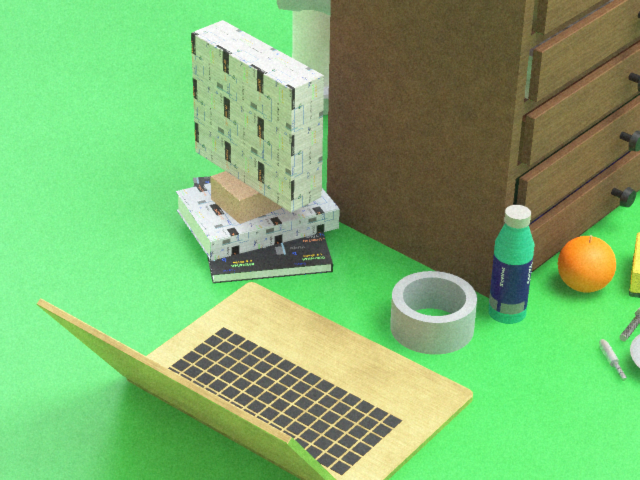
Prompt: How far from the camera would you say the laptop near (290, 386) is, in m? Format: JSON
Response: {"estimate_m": 1.75}

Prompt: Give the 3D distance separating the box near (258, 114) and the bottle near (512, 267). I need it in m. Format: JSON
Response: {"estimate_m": 0.36}

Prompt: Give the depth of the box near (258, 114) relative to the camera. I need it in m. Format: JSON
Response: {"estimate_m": 1.88}

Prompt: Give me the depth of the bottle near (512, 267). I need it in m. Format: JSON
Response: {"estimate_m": 1.82}

